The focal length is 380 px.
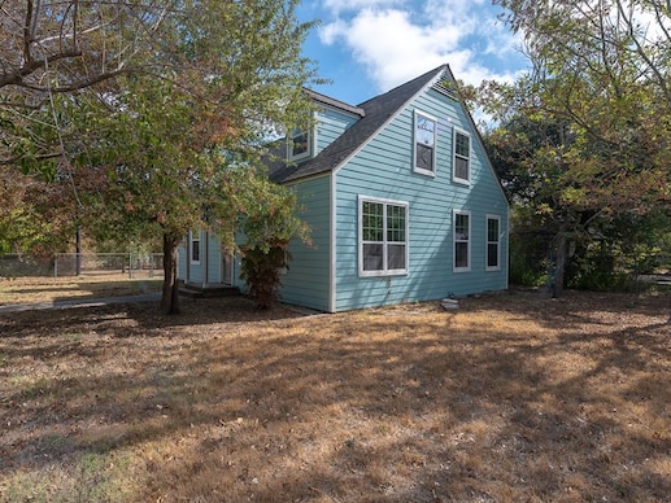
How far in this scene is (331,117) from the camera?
1052cm

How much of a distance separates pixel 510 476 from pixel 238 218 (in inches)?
254

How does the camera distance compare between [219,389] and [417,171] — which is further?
[417,171]

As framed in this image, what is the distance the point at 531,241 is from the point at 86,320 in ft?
47.8

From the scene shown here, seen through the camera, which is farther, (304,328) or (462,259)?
(462,259)

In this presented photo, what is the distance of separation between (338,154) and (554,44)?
190 inches

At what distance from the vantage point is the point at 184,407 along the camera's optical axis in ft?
12.4

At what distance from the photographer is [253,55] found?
7.30 m

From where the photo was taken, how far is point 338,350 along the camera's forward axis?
5741 mm

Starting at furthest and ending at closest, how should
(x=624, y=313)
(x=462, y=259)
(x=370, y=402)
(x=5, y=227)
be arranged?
(x=462, y=259), (x=624, y=313), (x=370, y=402), (x=5, y=227)

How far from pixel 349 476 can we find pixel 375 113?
9717mm

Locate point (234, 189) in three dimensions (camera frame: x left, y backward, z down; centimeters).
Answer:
(178, -677, -110)

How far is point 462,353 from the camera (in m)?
5.62

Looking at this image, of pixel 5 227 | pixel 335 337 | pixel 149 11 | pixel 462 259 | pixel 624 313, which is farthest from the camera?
pixel 462 259

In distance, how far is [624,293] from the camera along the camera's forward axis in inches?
498

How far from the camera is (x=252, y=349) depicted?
584cm

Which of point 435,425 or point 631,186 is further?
point 631,186

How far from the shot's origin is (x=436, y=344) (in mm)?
6108

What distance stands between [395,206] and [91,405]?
25.7ft

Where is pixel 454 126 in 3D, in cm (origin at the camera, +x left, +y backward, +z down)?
(-362, -1147, -380)

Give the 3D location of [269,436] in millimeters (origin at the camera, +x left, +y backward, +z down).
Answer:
(547, -3230, 1532)

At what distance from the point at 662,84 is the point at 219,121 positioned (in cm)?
725

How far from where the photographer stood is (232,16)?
6394mm
